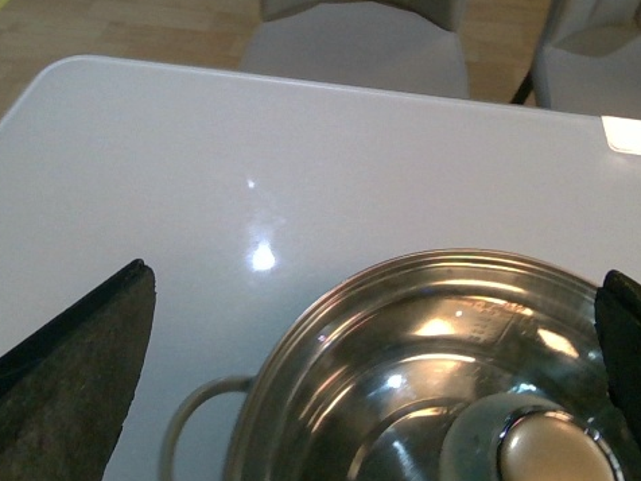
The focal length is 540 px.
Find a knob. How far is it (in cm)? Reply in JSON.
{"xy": [550, 446], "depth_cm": 19.2}
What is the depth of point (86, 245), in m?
0.48
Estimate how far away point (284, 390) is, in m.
0.26
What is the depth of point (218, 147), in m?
0.57
